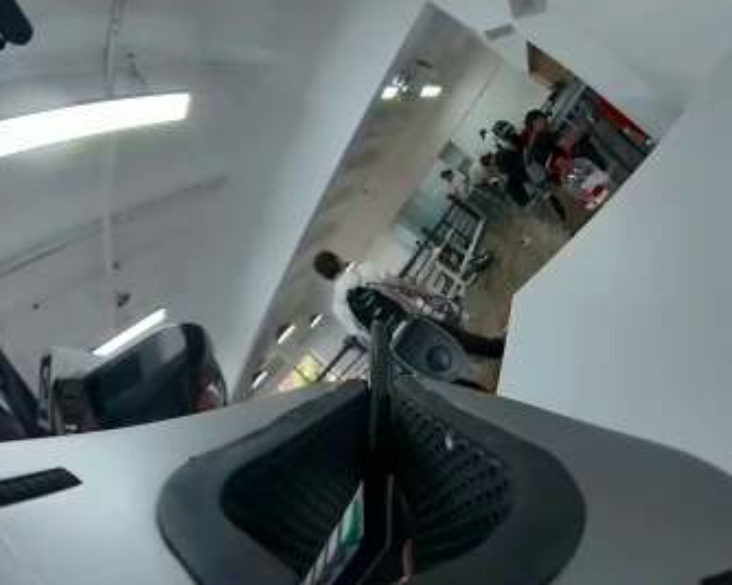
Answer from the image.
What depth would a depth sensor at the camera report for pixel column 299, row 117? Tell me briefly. Estimated at 8.3 ft.
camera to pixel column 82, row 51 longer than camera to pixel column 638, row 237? yes
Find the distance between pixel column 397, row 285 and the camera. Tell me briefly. It's about 6.7 ft away.
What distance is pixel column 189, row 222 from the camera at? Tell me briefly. 10.8 ft or so.
